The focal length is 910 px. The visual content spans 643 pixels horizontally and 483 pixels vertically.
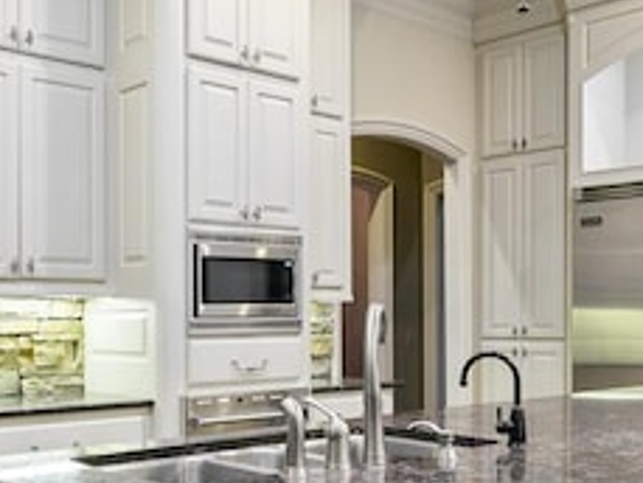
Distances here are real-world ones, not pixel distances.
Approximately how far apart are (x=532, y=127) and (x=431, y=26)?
0.89 metres

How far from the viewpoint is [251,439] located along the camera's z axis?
2.13 metres

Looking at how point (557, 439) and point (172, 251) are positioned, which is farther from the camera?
point (172, 251)

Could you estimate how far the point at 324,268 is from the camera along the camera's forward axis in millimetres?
4733

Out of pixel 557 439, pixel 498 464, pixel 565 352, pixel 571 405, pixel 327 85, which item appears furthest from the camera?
pixel 565 352

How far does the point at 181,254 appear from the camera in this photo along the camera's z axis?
11.8 ft

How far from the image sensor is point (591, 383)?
5.25 m

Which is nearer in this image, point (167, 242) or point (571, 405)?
point (571, 405)

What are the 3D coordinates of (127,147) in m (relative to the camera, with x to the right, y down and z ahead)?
(-0.82, -0.39, 3.78)

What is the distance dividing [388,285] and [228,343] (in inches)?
140

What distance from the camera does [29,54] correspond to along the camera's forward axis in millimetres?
3598

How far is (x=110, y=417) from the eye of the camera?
11.3ft

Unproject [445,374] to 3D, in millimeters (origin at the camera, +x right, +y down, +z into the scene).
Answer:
(847, 939, 6416)

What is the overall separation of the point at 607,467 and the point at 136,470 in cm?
95

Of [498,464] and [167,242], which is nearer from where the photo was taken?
[498,464]

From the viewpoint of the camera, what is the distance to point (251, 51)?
154 inches

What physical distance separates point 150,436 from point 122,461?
1.74 m

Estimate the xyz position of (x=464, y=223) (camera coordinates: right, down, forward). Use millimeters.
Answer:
(908, -109, 5986)

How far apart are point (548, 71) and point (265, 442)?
426 centimetres

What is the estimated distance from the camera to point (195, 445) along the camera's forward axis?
2013mm

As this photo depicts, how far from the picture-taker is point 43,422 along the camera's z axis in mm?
3228

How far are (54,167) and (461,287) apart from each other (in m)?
3.11

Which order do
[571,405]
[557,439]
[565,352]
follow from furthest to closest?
[565,352], [571,405], [557,439]
